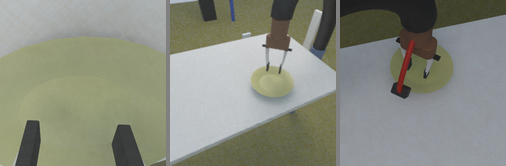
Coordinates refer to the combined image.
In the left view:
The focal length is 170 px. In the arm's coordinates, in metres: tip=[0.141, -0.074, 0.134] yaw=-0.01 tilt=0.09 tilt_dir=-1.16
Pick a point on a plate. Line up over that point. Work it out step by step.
Plate: pixel (81, 103)
Spot straight below the gripper: (74, 92)
Error right in the image ≈ 0.008 m
Error up in the image ≈ -0.013 m
Image right, in the arm's axes = (cos(yaw), sin(yaw)) = (cos(-0.01), sin(-0.01)) = (1.000, -0.010)
Image up, in the arm's axes = (-sin(yaw), cos(yaw)) = (0.010, 1.000)
Move = error right × image right + error up × image up = 0.008 × (1.000, -0.010) + (-0.013) × (0.010, 1.000) = (0.008, -0.013) m
Goal = tip + move = (0.141, -0.074) + (0.008, -0.013) = (0.149, -0.087) m
Distance to move = √(0.008² + (-0.013)²) = 0.015 m
Lined up before moving (within 0.02 m)? 0.015 < 0.02, so yes
